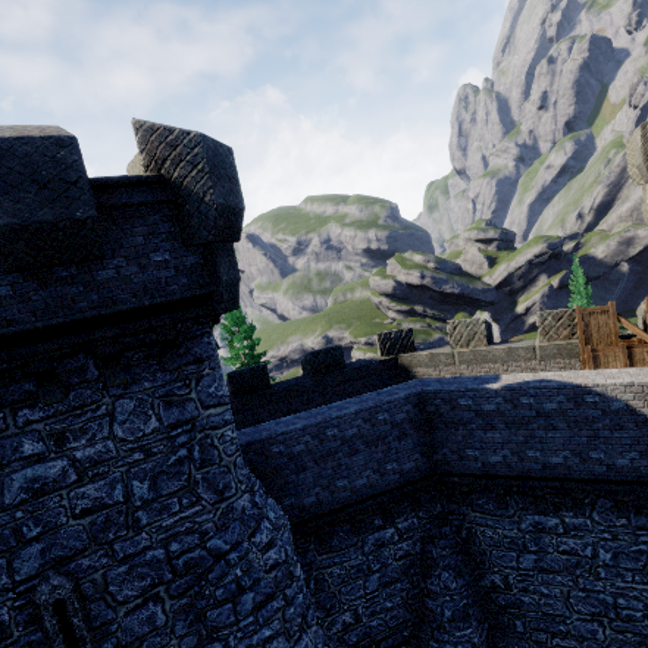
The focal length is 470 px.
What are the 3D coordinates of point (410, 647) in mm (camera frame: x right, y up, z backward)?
(2753, -10255, -14436)

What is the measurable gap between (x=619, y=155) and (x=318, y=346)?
60.2 metres

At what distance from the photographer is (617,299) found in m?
69.8

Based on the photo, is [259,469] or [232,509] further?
[259,469]

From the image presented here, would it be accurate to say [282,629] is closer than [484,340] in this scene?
Yes

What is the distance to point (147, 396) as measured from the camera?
8674 mm

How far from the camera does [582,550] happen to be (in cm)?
1270

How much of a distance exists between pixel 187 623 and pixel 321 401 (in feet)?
28.6

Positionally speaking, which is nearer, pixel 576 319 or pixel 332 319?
pixel 576 319

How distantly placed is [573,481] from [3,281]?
521 inches

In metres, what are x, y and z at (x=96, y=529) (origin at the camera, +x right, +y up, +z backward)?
(-4.00, -3.64, -8.22)

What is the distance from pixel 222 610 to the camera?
9245mm

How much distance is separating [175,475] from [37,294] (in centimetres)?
404

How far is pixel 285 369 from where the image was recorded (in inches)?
3139

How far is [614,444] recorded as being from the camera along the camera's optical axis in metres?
11.4

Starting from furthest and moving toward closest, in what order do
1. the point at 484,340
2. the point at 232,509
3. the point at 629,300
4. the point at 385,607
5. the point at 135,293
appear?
1. the point at 629,300
2. the point at 484,340
3. the point at 385,607
4. the point at 232,509
5. the point at 135,293

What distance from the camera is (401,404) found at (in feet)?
43.1

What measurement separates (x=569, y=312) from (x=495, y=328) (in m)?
50.0

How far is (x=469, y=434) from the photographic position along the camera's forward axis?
42.5ft

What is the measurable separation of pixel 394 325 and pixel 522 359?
179 ft

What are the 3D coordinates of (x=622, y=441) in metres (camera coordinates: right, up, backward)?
(7.33, -2.91, -11.28)

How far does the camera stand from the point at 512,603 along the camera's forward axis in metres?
13.9

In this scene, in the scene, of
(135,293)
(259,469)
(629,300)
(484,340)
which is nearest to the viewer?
(135,293)
